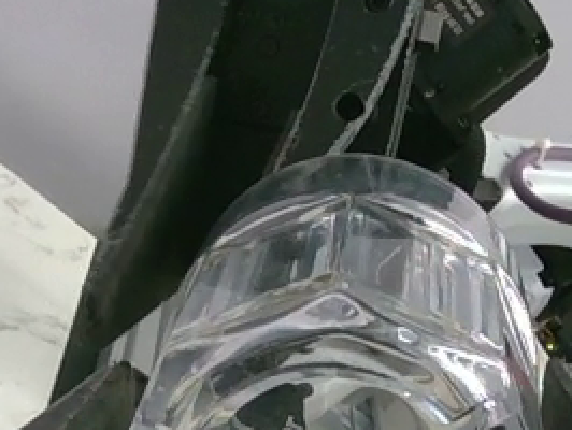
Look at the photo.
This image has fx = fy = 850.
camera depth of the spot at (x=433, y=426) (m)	0.113
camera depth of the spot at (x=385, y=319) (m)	0.115
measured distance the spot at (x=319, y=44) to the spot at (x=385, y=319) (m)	0.140
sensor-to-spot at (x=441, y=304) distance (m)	0.125
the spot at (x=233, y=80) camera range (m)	0.246
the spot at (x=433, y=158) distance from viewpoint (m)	0.350
